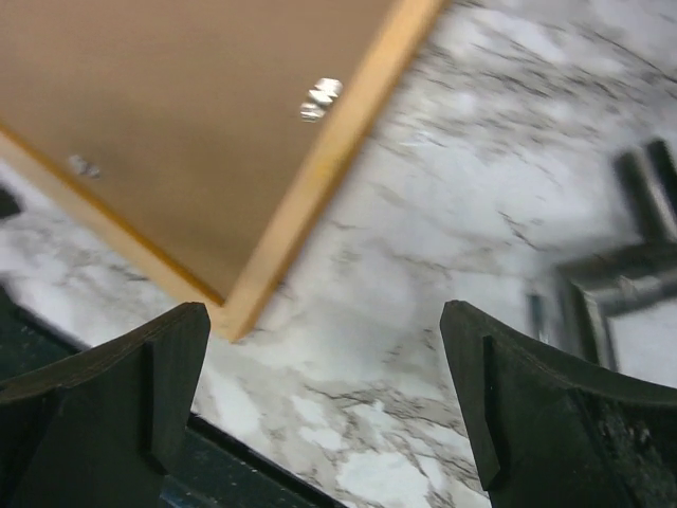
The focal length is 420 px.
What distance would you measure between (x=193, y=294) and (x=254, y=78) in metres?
0.12

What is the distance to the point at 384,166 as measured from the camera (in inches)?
8.22

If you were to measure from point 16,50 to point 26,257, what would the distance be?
138 millimetres

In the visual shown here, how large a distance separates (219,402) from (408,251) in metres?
0.16

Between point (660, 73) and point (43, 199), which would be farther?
point (43, 199)

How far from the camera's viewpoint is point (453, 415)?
221 millimetres

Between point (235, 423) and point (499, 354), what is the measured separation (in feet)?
0.71

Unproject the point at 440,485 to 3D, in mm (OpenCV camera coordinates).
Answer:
(56, 128, 231)

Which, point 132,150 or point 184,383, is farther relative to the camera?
point 132,150

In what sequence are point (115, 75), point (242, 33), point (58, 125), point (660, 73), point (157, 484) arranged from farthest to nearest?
point (58, 125), point (115, 75), point (242, 33), point (660, 73), point (157, 484)

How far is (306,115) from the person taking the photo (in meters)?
0.20

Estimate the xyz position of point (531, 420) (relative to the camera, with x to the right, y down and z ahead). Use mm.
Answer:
(38, 33, 83)

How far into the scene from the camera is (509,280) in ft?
0.66

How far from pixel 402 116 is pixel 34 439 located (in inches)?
7.28

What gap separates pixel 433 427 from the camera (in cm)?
22.6

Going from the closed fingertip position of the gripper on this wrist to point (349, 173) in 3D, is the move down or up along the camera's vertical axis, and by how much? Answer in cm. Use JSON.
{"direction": "up", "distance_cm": 6.2}

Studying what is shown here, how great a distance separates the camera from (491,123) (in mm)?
190

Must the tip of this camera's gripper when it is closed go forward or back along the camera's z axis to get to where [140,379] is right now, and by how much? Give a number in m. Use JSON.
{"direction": "back", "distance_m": 0.051}

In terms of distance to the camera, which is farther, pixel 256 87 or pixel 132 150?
pixel 132 150

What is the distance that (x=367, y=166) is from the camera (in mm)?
211

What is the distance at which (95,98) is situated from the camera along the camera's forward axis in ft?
0.82

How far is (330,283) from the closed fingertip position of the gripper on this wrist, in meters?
0.08

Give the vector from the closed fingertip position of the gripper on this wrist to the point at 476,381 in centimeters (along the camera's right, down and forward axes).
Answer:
(4.4, 1.5, -3.4)

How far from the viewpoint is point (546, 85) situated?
181 mm

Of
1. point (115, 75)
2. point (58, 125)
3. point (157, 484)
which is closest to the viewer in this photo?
point (157, 484)

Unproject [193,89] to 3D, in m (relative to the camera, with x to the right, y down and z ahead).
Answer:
(-0.082, -0.092, 0.228)

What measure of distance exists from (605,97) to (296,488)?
27.3 cm
